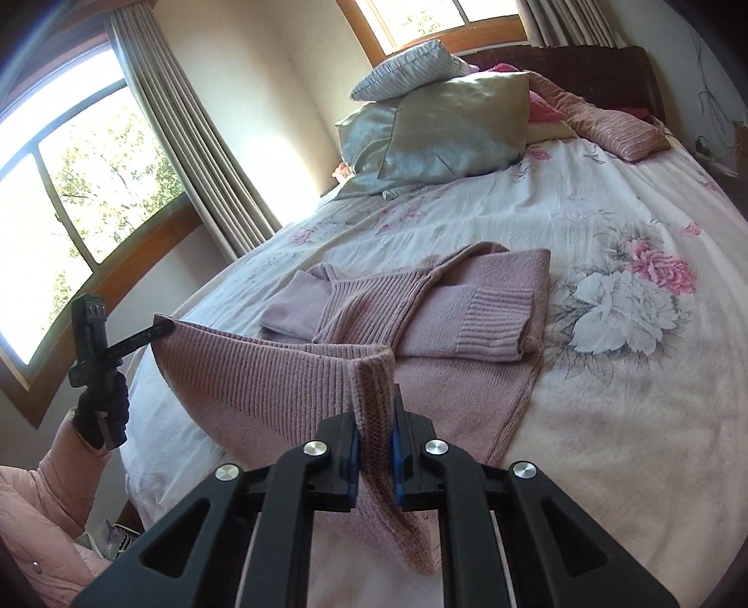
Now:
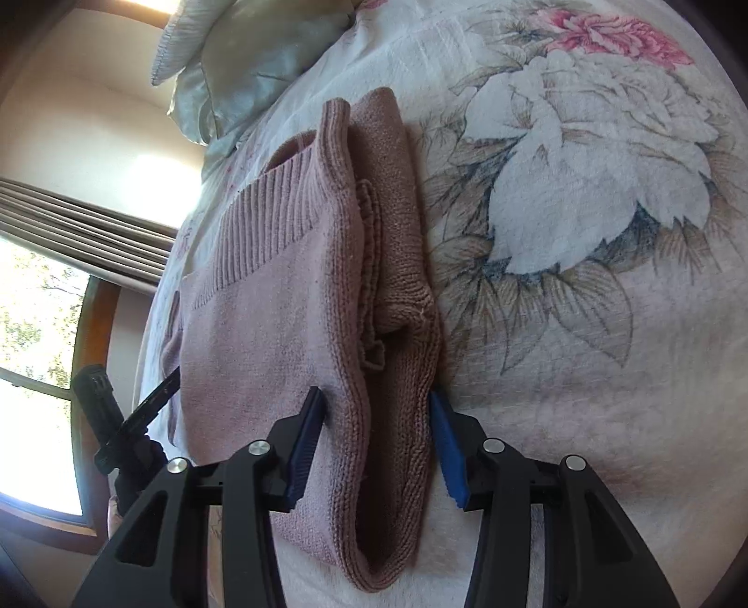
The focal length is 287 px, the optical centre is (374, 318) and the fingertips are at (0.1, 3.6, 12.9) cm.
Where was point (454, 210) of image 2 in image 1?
[560, 322]
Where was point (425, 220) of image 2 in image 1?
[546, 320]
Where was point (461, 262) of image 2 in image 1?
[557, 341]
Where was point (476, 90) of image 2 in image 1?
[585, 275]
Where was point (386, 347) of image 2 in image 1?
[523, 357]
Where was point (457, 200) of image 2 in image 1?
[562, 318]
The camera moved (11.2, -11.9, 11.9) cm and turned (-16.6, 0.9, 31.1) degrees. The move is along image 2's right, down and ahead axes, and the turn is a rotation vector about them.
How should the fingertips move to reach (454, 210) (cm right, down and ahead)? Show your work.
Same point in image 1: (560, 322)
Lens distortion: too large to triangulate
Depth by eye ≈ 11.9 cm
Right of the camera ≈ 3.6 cm
Down from the camera ≈ -4.8 cm
From the fingertips = (right, down, depth) - fingertips = (3.6, -4.8, 11.9) - (0.1, 3.6, 12.9) = (3.5, -8.4, -1.0) cm
Is that point where the fingertips would close? no
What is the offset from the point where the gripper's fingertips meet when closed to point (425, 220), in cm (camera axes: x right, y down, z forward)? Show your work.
Same point in image 1: (546, 320)
Lens distortion: too large to triangulate
Depth by eye ≈ 13.0 cm
Right of the camera ≈ 2.4 cm
Down from the camera ≈ -4.7 cm
From the fingertips = (right, down, depth) - fingertips = (2.4, -4.7, 13.0) - (0.1, 3.6, 12.9) = (2.3, -8.3, 0.1) cm
Is that point where the fingertips would close? no
